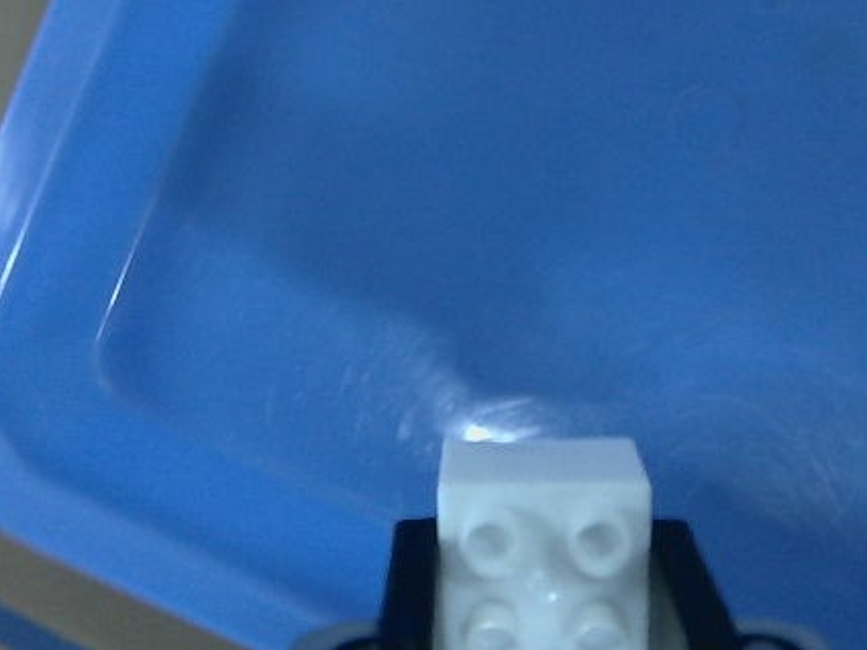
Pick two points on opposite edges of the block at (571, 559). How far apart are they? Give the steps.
True size ~ 3.1 cm
Opposite edges: (441, 559), (647, 559)
Apparent size = 647 - 441 = 206 px
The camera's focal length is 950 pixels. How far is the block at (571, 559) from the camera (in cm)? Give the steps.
Depth = focal length * true size / apparent size = 950 * 3.1 / 206 = 14.3 cm
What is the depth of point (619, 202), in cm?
21.6
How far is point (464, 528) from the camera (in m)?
0.142
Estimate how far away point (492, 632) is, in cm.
14.1
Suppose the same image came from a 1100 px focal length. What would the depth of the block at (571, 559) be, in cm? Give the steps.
Depth = focal length * true size / apparent size = 1100 * 3.1 / 206 = 16.6 cm
